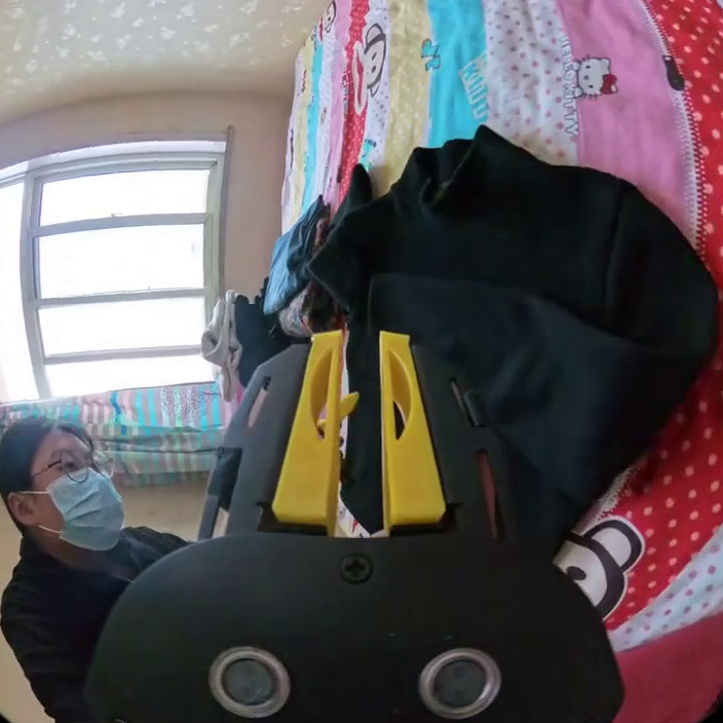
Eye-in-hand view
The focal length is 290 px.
Relative to the camera, point x=329, y=91 is deeper than point x=217, y=570 by 0.592 metres.
Relative to the camera, point x=202, y=196 is deeper than point x=467, y=332 by 1.223 metres.
Relative to the camera, point x=250, y=201 is deeper than point x=565, y=416 by 1.185 metres.
